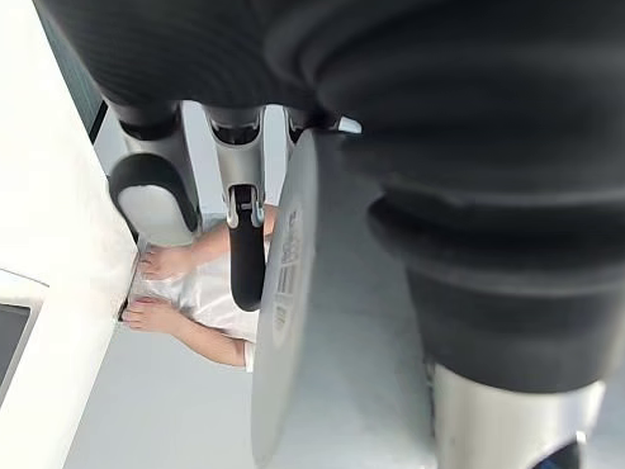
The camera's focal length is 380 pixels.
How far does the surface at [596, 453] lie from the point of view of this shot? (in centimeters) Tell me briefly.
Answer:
The z-distance from the camera to the surface at [596, 453] is 7.9 cm.
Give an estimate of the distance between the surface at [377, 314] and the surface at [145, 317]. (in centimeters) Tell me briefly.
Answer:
A string stretched from the surface at [377, 314] to the surface at [145, 317] would measure 106.4 cm.
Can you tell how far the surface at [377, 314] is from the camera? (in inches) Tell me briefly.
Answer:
The surface at [377, 314] has a depth from the camera of 3.1 in.
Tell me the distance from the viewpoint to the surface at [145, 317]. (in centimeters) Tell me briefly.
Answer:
The estimated depth of the surface at [145, 317] from the camera is 102.1 cm.
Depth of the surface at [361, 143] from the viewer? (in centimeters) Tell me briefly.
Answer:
The distance between the lens and the surface at [361, 143] is 6.0 cm.
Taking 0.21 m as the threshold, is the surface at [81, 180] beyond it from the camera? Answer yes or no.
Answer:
yes
